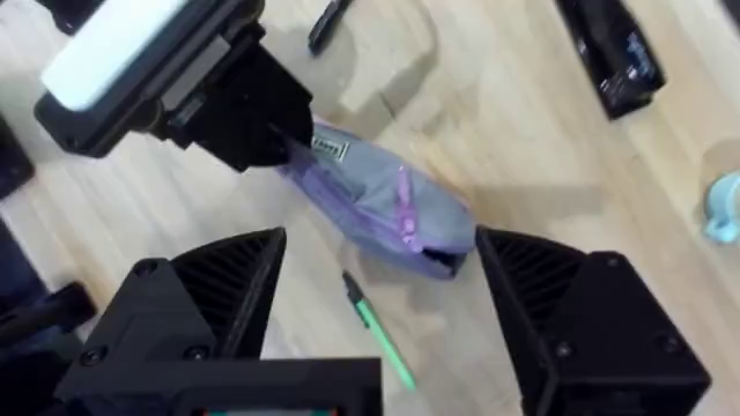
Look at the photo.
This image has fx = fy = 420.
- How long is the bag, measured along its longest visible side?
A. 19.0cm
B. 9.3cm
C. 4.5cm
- A. 19.0cm
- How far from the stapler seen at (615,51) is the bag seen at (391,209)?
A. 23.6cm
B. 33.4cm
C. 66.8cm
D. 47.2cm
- A. 23.6cm
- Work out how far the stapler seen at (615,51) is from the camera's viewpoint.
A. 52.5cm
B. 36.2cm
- B. 36.2cm
